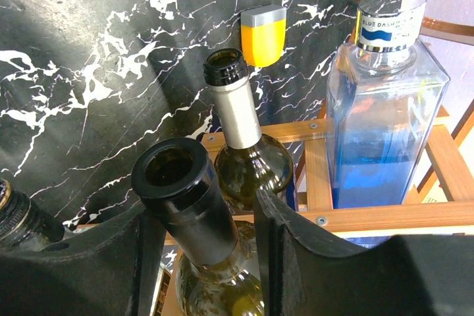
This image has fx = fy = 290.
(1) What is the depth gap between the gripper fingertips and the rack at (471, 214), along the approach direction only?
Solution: Approximately 0.8 centimeters.
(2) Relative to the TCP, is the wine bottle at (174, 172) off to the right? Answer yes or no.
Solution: No.
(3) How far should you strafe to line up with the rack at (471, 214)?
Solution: Probably 17.0 centimeters to the right.
